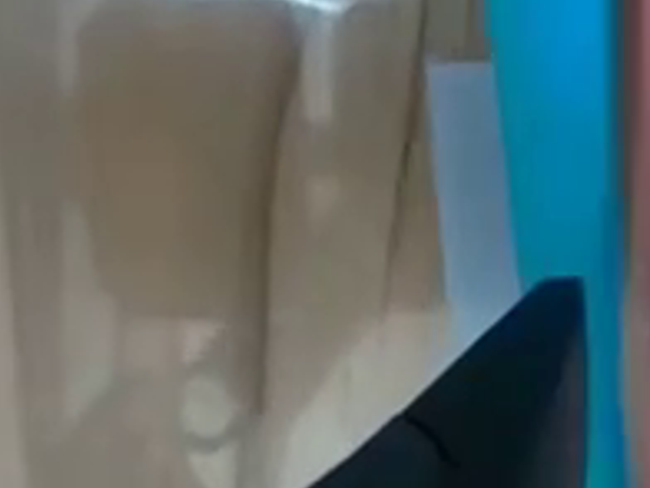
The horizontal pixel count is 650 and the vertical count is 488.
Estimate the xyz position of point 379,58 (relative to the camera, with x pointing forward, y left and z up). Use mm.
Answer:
(122, -6, 21)

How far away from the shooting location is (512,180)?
0.368 feet

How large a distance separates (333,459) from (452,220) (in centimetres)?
3.4

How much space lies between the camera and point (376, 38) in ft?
0.399

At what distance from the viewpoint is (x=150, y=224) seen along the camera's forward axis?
0.133 m

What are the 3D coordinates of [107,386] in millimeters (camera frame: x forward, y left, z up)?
(140, 24, -17)

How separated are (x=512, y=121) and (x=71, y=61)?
50mm

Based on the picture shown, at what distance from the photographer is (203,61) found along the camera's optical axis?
4.94 inches

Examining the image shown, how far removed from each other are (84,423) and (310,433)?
0.027m

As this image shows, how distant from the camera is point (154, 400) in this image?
0.459ft

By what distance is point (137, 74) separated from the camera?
127 millimetres

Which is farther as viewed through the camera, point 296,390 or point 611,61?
point 296,390

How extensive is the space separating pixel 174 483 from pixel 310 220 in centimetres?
3.8

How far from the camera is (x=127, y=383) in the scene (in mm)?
140

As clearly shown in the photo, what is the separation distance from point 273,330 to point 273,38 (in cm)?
3.5

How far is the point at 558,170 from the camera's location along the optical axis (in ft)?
0.357

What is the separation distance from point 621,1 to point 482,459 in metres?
0.054

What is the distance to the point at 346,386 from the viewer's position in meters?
0.136

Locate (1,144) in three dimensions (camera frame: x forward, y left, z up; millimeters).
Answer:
(132, 35, 12)

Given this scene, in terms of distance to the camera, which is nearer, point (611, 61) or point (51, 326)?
point (611, 61)
